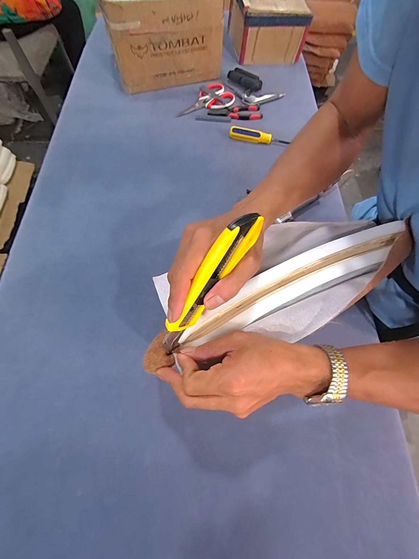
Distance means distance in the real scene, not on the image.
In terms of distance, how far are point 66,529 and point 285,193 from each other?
54.3 cm

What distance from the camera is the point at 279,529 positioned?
362 millimetres

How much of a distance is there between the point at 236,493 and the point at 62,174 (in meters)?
0.737

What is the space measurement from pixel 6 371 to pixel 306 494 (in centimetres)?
53.4

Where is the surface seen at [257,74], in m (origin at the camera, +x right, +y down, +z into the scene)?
(0.150, -0.641, 0.773)

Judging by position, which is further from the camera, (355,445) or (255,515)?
(355,445)

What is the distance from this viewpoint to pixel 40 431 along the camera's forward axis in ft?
1.304

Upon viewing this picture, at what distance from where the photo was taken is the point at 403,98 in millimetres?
245

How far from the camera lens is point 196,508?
0.367m

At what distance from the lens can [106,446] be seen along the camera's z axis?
39.5 centimetres

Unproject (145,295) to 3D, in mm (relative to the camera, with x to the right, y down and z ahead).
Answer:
(-128, 32, 496)

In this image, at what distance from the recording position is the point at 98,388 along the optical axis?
42.8 centimetres

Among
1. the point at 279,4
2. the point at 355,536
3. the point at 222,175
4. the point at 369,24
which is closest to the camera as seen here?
the point at 369,24

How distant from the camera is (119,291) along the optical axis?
1.640ft

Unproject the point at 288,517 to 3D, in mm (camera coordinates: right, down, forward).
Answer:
(117, 353, 366)

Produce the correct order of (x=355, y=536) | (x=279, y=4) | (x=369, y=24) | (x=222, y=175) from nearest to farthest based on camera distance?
(x=369, y=24) < (x=355, y=536) < (x=222, y=175) < (x=279, y=4)

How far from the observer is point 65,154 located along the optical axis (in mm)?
622

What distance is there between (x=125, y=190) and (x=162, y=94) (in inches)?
14.64

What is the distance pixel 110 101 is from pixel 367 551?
44.74 inches

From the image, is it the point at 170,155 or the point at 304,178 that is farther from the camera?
the point at 170,155

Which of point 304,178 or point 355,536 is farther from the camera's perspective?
point 355,536

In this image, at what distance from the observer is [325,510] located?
1.225ft

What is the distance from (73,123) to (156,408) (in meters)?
0.769
